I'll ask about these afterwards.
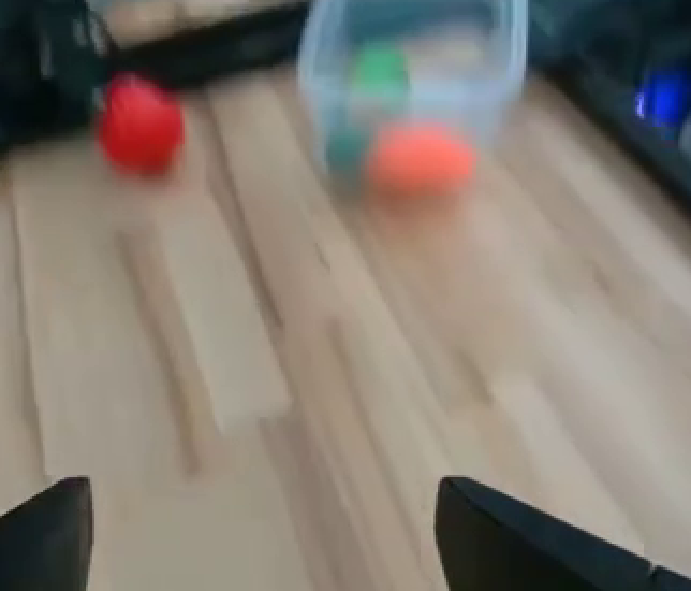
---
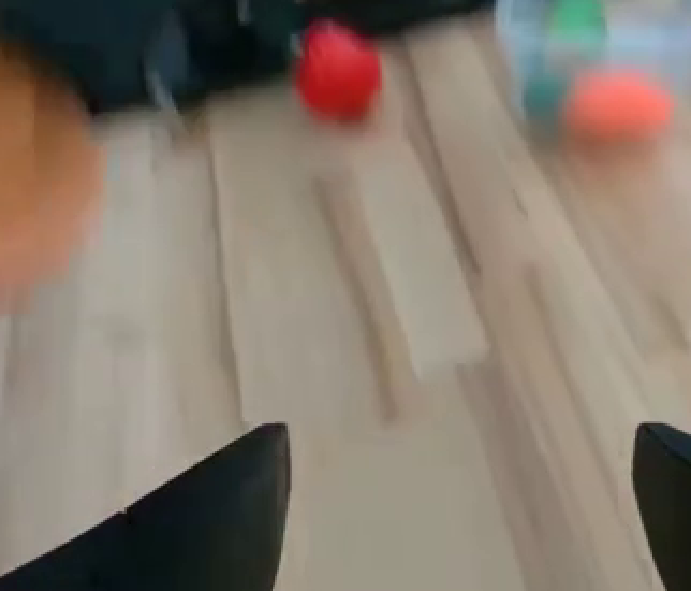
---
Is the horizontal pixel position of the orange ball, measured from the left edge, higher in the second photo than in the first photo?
Yes
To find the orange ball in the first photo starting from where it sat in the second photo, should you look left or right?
Left
